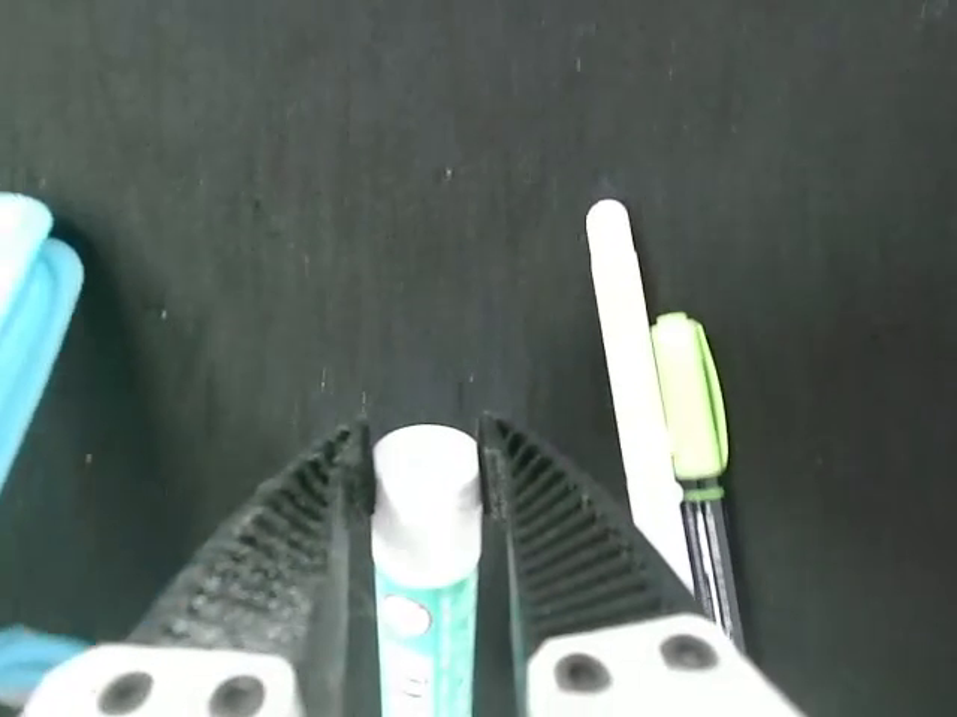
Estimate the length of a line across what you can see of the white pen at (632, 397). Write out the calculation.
Actual size ≈ 1.2 cm
Edge pixels: (613, 401), (659, 393)
Apparent size = √((659 − 613)² + (401 − 393)²) = 47 px
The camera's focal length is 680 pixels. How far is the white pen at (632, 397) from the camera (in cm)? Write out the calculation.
Depth = focal length × actual size ÷ apparent size = 680 × 1.2 ÷ 47 = 17.4 cm
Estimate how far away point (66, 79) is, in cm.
21.1
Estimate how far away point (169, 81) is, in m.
0.207
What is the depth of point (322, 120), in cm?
20.0
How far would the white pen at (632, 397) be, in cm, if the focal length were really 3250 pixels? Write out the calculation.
Depth = focal length × actual size ÷ apparent size = 3250 × 1.2 ÷ 47 = 83.0 cm
